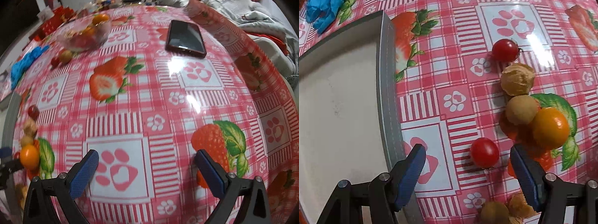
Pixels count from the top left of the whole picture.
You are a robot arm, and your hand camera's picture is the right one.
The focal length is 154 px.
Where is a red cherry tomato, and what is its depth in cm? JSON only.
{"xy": [485, 152], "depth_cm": 11.3}
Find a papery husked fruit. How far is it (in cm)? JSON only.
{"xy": [517, 79], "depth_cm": 11.5}
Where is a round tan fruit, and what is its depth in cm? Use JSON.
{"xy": [521, 109], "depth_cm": 11.6}
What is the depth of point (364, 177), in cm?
12.1
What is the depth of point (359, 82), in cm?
13.4
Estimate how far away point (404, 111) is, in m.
0.135
